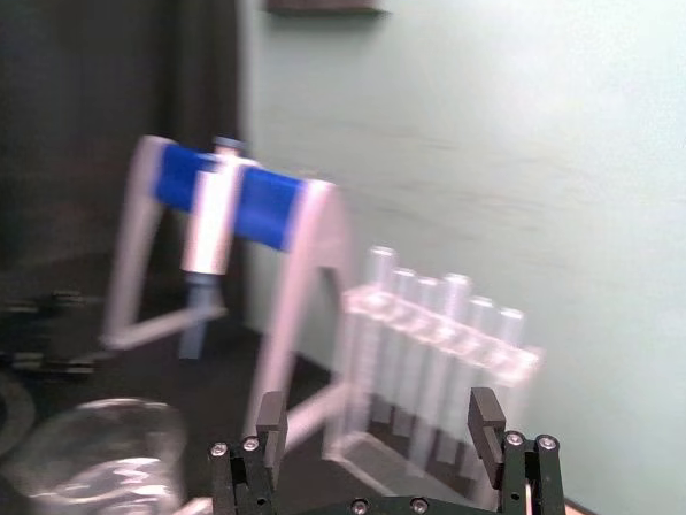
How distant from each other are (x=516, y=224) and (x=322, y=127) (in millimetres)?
402

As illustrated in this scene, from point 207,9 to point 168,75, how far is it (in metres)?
0.140

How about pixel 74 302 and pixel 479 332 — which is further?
pixel 74 302

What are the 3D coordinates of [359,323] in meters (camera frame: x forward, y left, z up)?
(0.403, -0.014, -0.059)

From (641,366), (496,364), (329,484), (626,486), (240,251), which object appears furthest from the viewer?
(240,251)

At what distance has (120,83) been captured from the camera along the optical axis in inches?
31.67

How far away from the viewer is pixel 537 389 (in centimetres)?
74.7

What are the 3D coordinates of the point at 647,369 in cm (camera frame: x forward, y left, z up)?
(64.0, -43.6, -16.0)

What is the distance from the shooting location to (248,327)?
682mm

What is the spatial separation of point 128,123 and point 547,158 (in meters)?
0.728

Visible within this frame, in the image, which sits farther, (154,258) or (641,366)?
(154,258)

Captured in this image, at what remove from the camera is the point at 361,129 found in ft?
2.668

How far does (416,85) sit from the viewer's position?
73.6cm

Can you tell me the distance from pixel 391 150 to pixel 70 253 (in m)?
0.627

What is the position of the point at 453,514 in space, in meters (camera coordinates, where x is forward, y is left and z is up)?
(0.098, -0.024, -0.056)

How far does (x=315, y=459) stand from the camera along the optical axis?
18.02 inches

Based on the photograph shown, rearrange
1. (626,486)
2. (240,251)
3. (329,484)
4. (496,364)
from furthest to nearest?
(240,251)
(626,486)
(329,484)
(496,364)

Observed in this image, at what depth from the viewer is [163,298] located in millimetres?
734

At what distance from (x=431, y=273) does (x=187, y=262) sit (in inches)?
20.53

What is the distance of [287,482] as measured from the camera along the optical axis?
16.89 inches

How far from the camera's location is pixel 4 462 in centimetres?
41.6

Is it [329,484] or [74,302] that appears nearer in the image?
[329,484]

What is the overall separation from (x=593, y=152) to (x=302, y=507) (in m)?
0.567
